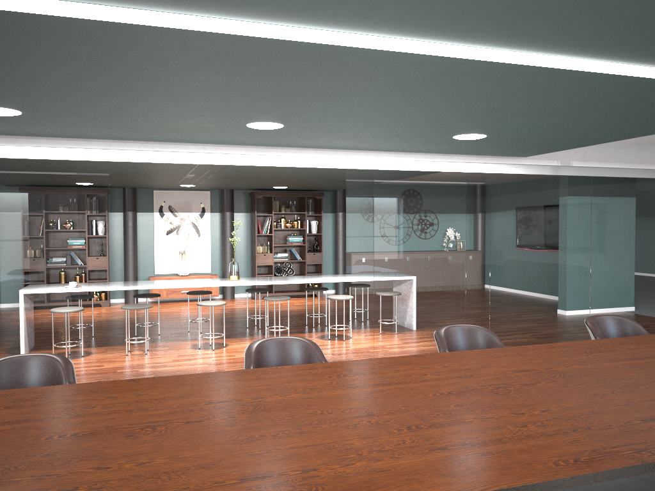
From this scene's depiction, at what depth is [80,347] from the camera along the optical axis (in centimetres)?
452

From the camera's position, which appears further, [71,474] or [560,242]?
[560,242]

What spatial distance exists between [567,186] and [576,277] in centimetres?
97

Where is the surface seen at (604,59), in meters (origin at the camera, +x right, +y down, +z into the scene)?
(1.13, -0.76, 2.31)

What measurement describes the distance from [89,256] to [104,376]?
0.98 metres

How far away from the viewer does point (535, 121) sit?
3.71 meters

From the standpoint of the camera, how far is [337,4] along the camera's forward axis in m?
1.73

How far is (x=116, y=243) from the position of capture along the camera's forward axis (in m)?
10.1

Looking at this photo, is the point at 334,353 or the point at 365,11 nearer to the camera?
the point at 365,11

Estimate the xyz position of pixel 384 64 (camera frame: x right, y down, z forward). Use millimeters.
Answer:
(239, -758, 2372)

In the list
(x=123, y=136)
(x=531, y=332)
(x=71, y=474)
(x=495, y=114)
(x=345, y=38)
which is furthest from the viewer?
(x=531, y=332)

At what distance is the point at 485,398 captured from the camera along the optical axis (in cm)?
213

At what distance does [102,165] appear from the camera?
4.53 metres

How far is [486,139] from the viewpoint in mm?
4445

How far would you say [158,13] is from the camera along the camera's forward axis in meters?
1.78

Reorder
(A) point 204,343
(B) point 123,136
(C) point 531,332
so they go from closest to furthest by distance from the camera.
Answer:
(B) point 123,136, (C) point 531,332, (A) point 204,343

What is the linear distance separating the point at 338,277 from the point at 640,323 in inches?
138

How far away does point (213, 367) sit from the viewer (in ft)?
17.8

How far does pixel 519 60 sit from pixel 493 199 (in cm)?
355

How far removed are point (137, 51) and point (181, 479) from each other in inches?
61.9

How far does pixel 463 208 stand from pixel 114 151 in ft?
10.7

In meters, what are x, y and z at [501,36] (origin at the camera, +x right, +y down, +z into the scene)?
(0.62, -0.75, 2.02)

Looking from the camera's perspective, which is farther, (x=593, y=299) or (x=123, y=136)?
(x=593, y=299)
